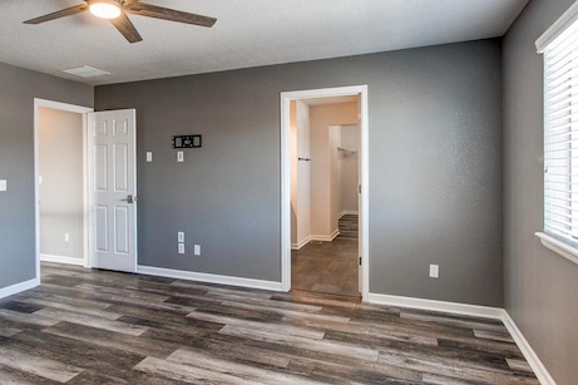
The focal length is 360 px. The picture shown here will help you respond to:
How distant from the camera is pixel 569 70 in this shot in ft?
6.95

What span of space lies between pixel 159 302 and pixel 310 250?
2957 mm

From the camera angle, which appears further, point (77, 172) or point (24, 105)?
point (77, 172)

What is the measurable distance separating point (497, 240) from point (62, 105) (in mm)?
4971

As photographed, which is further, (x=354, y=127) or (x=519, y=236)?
(x=354, y=127)

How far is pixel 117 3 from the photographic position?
6.16ft

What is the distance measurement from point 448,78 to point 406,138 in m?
0.65

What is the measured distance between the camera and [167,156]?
446 centimetres

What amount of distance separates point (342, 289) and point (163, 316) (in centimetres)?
195

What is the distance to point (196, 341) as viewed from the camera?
288 centimetres

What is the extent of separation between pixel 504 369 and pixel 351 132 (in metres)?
7.50

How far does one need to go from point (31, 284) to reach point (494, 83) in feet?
17.1

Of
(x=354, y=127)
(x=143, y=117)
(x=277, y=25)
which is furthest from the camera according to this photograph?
(x=354, y=127)

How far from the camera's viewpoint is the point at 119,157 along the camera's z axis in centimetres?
458

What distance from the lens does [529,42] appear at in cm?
263

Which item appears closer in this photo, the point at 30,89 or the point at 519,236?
the point at 519,236

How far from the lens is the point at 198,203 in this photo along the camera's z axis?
4.36m

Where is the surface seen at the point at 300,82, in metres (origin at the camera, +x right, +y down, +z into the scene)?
(0.11, -1.20, 3.90)

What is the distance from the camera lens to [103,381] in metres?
2.29

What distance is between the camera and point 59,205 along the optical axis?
195 inches

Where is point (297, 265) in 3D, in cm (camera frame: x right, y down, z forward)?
(9, 99, 517)

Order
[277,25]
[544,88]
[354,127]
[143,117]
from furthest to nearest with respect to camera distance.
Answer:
[354,127] > [143,117] > [277,25] > [544,88]

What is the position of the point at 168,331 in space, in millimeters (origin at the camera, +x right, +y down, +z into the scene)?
(-1017, 1155, 3028)
